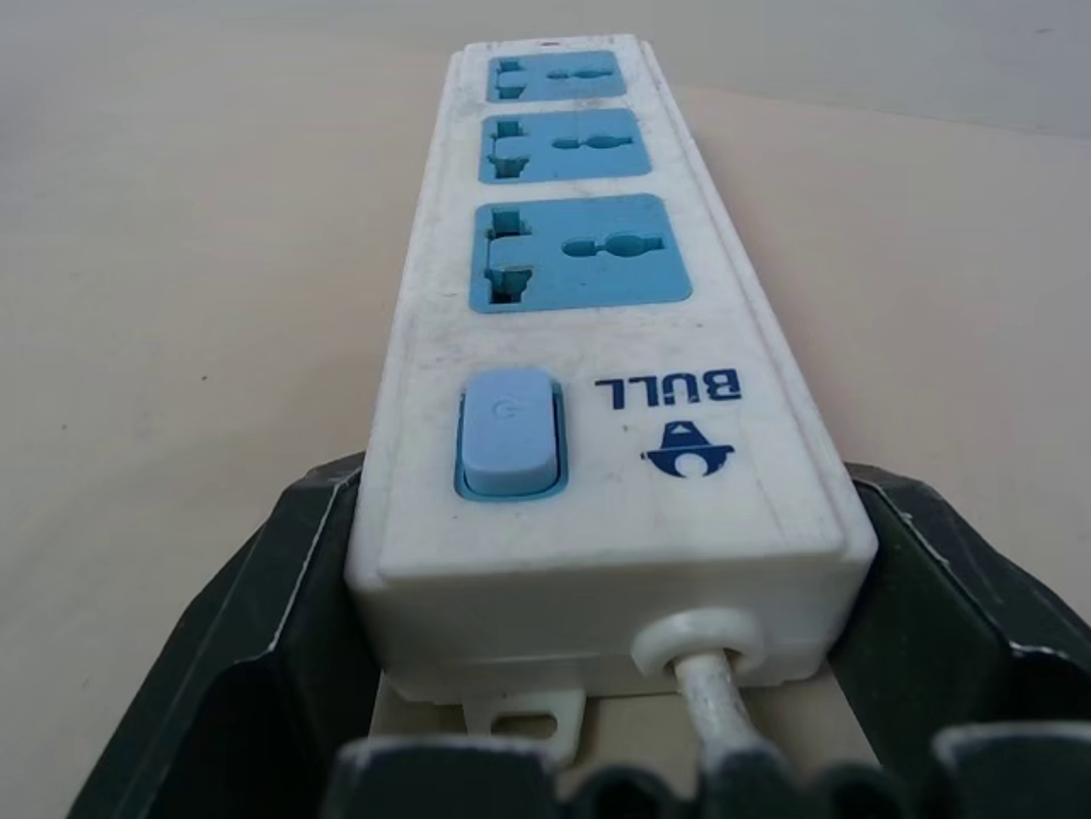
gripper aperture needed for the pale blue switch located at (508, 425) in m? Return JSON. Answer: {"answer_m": 0.010}
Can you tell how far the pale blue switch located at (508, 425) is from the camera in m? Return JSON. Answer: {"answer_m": 0.076}
